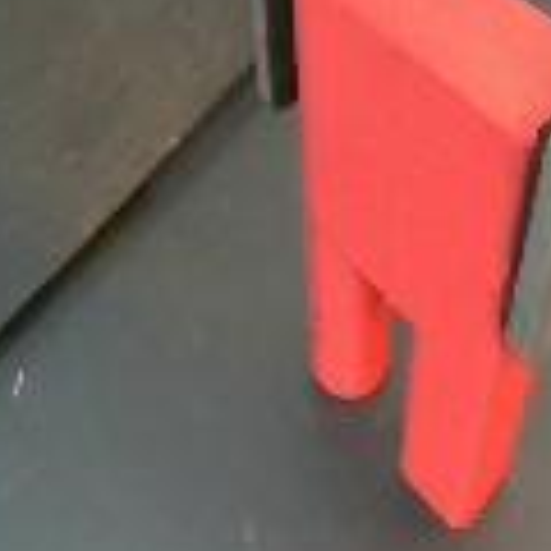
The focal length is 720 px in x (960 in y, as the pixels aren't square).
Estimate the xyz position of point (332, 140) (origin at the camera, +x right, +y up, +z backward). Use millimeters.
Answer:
(13, 22, -157)

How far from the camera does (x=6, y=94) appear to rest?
227mm

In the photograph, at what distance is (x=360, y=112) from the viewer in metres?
0.145

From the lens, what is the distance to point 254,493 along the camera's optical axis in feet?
0.639

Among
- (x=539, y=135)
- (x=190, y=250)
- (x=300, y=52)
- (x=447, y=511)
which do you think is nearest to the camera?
(x=539, y=135)

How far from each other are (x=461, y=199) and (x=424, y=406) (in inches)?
2.20

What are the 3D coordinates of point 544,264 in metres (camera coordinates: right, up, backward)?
(0.045, 0.002, -0.116)

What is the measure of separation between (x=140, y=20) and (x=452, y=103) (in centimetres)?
15.5

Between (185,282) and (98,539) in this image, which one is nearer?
(98,539)

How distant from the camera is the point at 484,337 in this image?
14.2 cm

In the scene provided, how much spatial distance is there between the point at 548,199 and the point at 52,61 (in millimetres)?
172

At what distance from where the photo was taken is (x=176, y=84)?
0.842ft

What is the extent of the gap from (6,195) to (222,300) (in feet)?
0.220

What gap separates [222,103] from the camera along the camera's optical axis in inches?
10.92

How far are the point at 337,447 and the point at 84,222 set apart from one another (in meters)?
0.098

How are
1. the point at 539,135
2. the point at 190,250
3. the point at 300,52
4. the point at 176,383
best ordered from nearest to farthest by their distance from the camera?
the point at 539,135 < the point at 300,52 < the point at 176,383 < the point at 190,250

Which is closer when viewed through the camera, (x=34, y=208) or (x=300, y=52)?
(x=300, y=52)

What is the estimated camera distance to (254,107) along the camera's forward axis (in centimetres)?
27.5

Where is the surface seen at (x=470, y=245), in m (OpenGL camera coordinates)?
(0.037, 0.004, -0.134)

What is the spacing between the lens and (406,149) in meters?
0.137

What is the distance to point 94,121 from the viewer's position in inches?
9.46

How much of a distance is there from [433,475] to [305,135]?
0.240 feet

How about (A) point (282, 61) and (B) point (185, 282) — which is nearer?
(A) point (282, 61)
